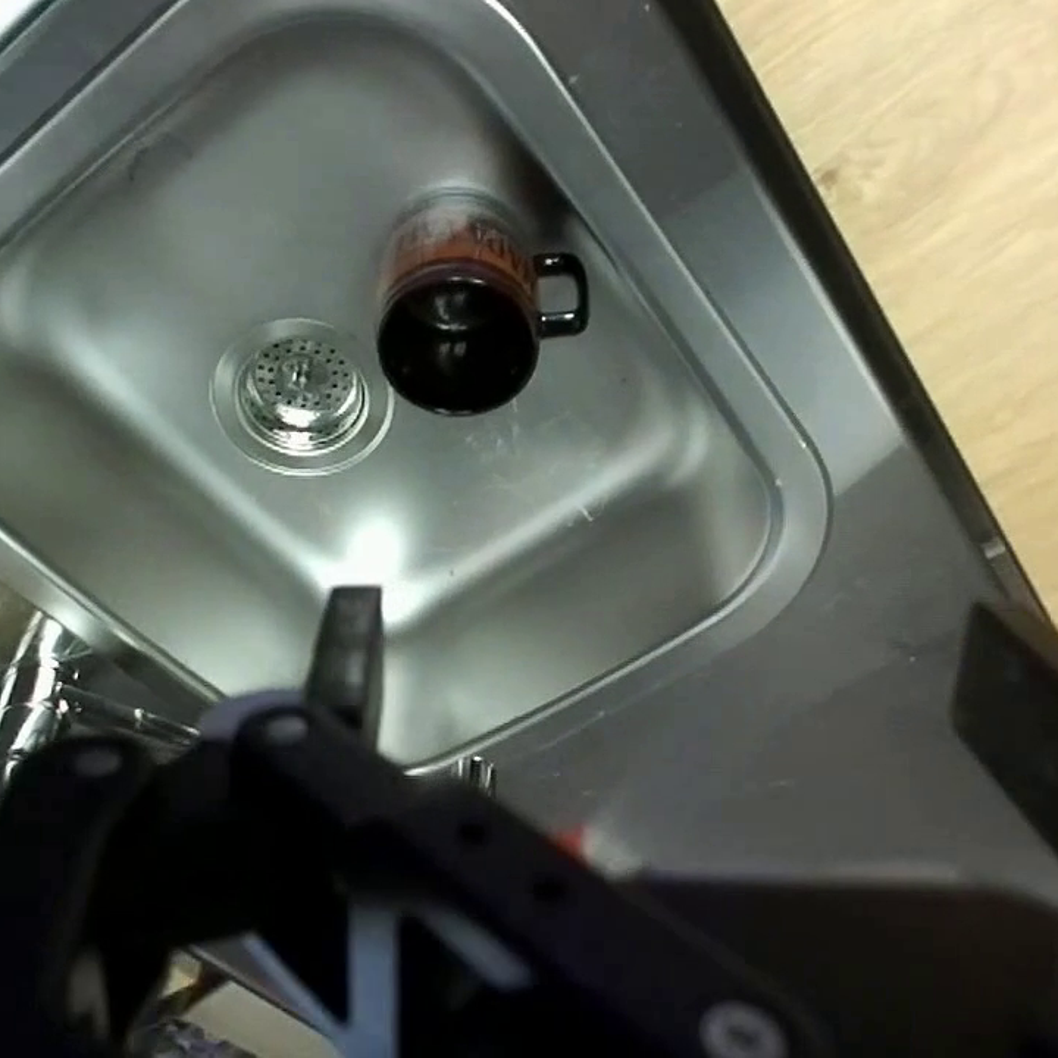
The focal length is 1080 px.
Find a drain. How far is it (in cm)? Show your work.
Pixel: (299, 394)
Edge pixels: (256, 330), (346, 464)
Size in the image = sqrt((346 - 256)^2 + (464 - 330)^2) = 161 px
True size: about 11.1 cm
Distance from the camera = focal length * true size / size in the image = 1080 * 11.1 / 161 = 74.5 cm
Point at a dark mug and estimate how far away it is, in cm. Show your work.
Pixel: (462, 332)
Edge pixels: (407, 398), (517, 238)
Size in the image = sqrt((517 - 407)^2 + (398 - 238)^2) = 194 px
True size: about 10.4 cm
Distance from the camera = focal length * true size / size in the image = 1080 * 10.4 / 194 = 57.9 cm
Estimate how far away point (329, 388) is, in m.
0.71
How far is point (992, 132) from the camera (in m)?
0.49
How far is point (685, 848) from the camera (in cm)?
78.7
